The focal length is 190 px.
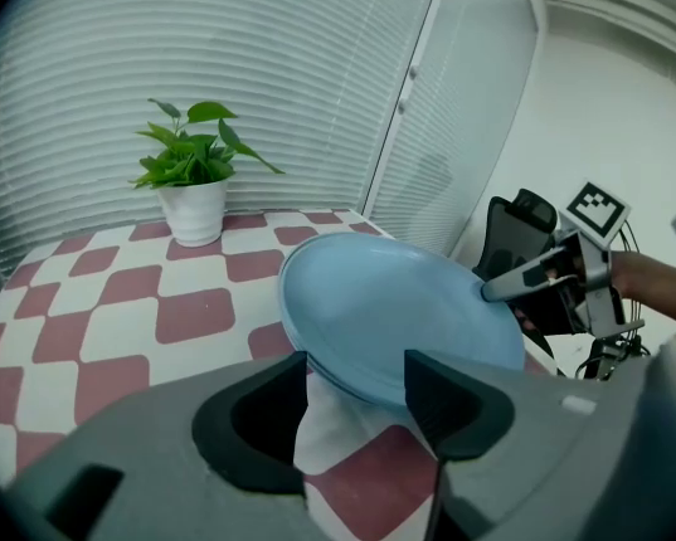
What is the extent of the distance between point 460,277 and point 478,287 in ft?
0.080

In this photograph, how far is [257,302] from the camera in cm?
21.2

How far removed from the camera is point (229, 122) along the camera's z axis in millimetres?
282

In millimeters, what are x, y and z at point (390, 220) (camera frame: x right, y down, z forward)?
(210, -199, 721)

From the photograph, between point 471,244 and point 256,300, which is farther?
point 471,244

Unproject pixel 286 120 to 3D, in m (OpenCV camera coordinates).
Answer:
(-0.117, -0.316, 0.333)

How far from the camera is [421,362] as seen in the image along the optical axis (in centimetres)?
7.8

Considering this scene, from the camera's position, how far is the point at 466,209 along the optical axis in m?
1.078

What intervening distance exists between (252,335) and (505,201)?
128.1cm

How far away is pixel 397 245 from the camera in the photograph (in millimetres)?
224

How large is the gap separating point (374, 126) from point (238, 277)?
0.508m

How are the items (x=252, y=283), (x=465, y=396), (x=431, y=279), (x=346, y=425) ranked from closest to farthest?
(x=465, y=396) < (x=346, y=425) < (x=431, y=279) < (x=252, y=283)

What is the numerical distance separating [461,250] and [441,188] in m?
0.761

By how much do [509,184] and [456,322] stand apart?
4.738 ft

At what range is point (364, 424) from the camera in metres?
0.130

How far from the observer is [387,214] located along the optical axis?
0.684 m

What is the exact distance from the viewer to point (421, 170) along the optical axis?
0.628 meters

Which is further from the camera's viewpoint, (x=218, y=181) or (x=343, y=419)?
(x=218, y=181)

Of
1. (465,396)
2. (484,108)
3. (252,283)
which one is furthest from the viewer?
(484,108)

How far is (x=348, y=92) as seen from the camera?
1.135 ft

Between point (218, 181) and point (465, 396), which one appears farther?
point (218, 181)

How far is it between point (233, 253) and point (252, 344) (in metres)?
0.158

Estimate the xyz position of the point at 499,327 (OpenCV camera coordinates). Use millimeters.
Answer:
(158, 60, 147)
